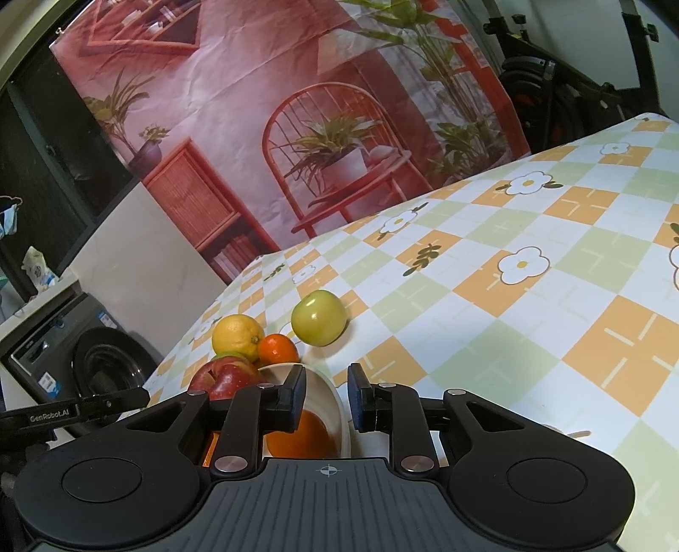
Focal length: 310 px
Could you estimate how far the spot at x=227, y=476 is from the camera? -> In camera coordinates, the spot at x=227, y=476 has a depth of 0.053 m.
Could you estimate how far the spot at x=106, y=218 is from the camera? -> In camera coordinates, the spot at x=106, y=218 has a depth of 1.134 m.
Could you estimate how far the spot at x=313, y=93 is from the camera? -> In camera coordinates, the spot at x=313, y=93 has a depth of 0.828 m.
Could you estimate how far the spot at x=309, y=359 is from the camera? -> In camera coordinates, the spot at x=309, y=359 has a depth of 0.279 m.
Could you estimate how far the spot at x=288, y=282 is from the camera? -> In camera coordinates, the spot at x=288, y=282 has a depth of 0.482 m.
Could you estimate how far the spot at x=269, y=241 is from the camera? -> In camera coordinates, the spot at x=269, y=241 has a depth of 0.981 m.
